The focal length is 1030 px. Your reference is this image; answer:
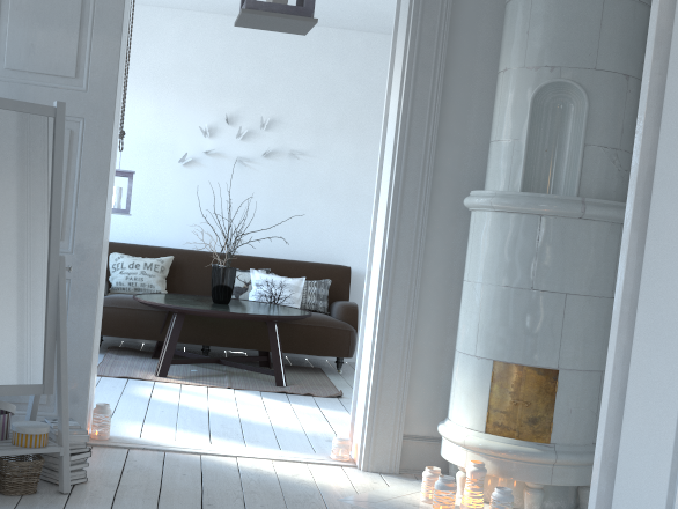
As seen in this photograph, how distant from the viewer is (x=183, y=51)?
857 centimetres

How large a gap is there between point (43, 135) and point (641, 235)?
2.56m

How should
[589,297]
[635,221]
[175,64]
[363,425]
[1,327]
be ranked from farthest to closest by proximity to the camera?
[175,64]
[363,425]
[589,297]
[1,327]
[635,221]

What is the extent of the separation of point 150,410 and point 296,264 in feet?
9.96

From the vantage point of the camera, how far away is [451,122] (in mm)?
4847

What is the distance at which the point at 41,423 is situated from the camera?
3.85 meters

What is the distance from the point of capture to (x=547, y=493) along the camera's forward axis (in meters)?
4.41

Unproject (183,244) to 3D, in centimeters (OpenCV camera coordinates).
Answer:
(-132, -8, 863)

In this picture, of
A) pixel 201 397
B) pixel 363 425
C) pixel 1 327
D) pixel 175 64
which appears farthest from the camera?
pixel 175 64

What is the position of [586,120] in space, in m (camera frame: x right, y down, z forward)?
(1.01, -0.55, 4.33)

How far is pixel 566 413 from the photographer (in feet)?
14.2

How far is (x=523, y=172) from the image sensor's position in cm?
440

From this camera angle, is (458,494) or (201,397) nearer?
(458,494)

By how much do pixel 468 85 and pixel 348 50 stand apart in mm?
4052

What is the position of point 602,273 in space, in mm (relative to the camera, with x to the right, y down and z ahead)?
(1090, 82, 4333)

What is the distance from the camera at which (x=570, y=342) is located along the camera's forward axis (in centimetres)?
430

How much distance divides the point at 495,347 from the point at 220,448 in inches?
56.3

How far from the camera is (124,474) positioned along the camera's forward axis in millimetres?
4210

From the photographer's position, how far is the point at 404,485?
4.59 metres

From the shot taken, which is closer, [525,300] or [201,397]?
[525,300]

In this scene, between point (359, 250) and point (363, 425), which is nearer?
point (363, 425)

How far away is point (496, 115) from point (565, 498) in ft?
5.55

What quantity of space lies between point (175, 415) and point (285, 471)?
1.21m
